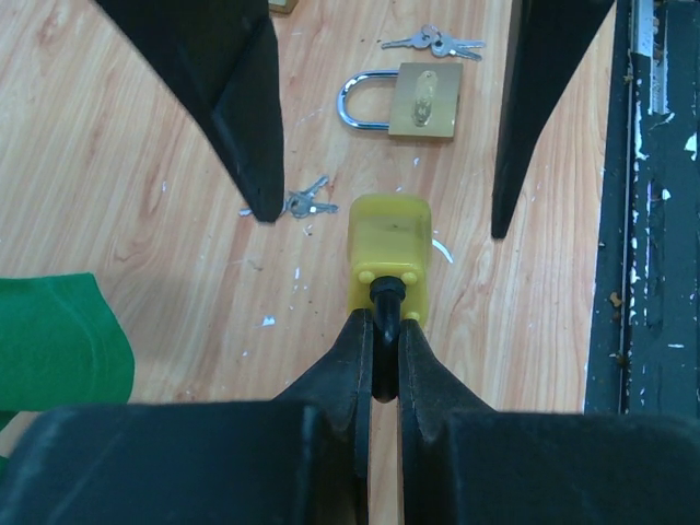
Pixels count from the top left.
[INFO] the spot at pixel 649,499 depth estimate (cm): 2.9
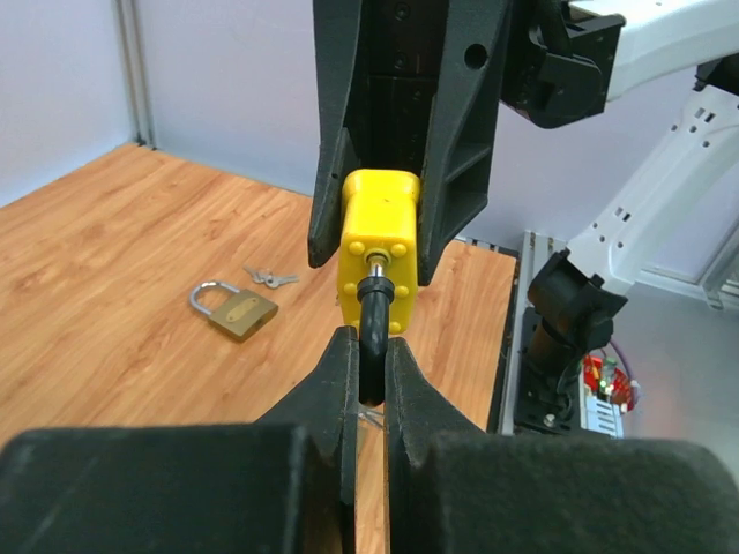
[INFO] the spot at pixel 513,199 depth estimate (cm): 81.7
